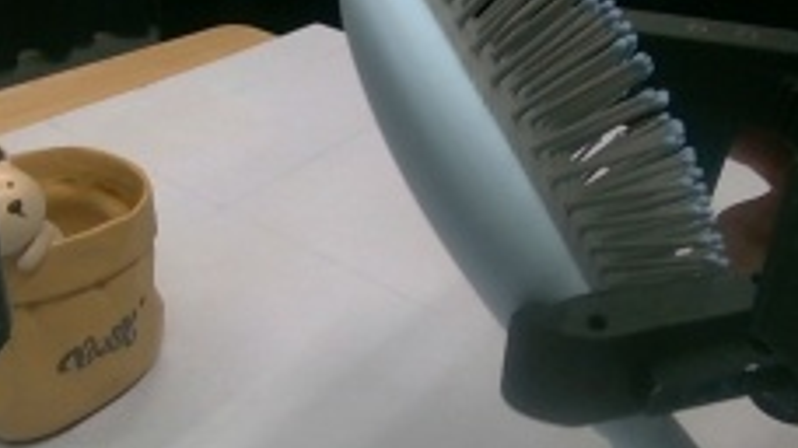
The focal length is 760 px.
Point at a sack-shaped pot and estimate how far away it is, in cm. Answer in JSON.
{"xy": [78, 355], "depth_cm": 25.6}
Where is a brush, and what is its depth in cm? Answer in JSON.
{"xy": [540, 148], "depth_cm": 12.2}
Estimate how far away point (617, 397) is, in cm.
11.5
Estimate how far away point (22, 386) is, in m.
0.25
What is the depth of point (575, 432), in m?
0.29
